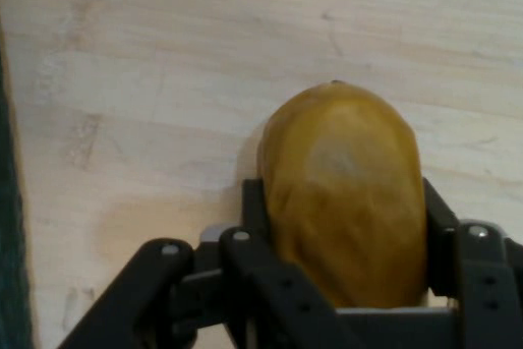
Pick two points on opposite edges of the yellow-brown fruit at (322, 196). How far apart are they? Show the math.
Actual size ≈ 3.9 cm
Edges: (265, 201), (423, 190)
Size in the image = √((423 - 265)² + (201 - 190)²) = 158 px
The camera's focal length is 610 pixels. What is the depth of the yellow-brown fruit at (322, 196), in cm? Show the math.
Depth = focal length · actual size / size in the image = 610 · 3.9 / 158 = 15.1 cm
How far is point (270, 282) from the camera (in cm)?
10.9
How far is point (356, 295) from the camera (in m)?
0.143
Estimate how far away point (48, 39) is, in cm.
25.6
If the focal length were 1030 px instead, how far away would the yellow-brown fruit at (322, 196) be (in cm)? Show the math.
Depth = focal length · actual size / size in the image = 1030 · 3.9 / 158 = 25.4 cm
